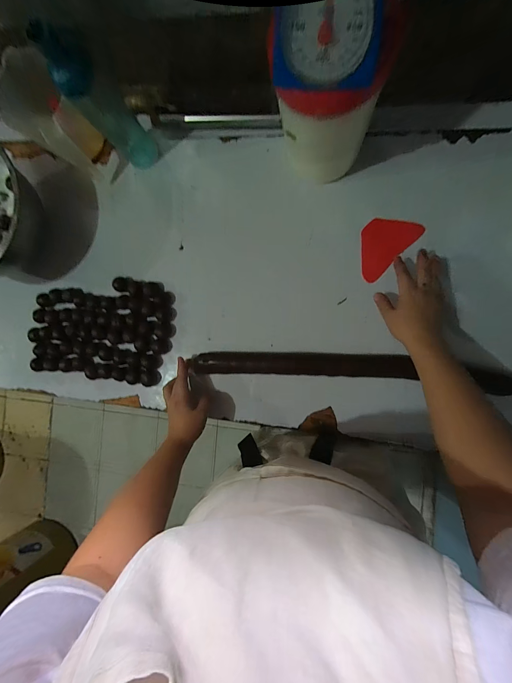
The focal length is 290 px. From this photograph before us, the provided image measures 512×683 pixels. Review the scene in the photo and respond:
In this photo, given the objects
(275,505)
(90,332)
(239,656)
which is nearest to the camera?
(239,656)

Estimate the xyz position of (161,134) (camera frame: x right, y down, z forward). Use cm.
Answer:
(-21.1, -46.1, 64.0)

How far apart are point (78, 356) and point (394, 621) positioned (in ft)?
2.279

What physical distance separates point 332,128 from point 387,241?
0.219m

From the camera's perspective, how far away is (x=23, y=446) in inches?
58.26

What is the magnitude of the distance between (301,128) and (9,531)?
2.168 metres

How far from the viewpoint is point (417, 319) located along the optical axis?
18.00 inches

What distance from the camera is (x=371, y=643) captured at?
166mm

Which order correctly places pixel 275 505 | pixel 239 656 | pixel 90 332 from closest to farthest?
1. pixel 239 656
2. pixel 275 505
3. pixel 90 332

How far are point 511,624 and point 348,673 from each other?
104mm

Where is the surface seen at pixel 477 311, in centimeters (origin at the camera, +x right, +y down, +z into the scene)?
(41.9, -5.8, 54.4)

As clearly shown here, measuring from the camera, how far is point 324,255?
22.78 inches

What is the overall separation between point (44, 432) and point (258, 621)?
1.715m

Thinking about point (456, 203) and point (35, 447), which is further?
point (35, 447)

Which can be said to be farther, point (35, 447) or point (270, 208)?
point (35, 447)

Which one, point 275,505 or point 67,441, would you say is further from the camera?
point 67,441

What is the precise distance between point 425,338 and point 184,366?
437 millimetres

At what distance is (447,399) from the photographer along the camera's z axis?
38.4 cm

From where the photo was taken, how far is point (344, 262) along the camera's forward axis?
1.892ft

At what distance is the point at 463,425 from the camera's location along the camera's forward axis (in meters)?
0.360

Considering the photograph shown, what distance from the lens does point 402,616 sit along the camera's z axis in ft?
0.575

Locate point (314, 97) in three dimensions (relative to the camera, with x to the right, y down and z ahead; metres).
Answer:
(0.076, -0.315, 0.371)

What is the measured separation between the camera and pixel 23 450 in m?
1.484
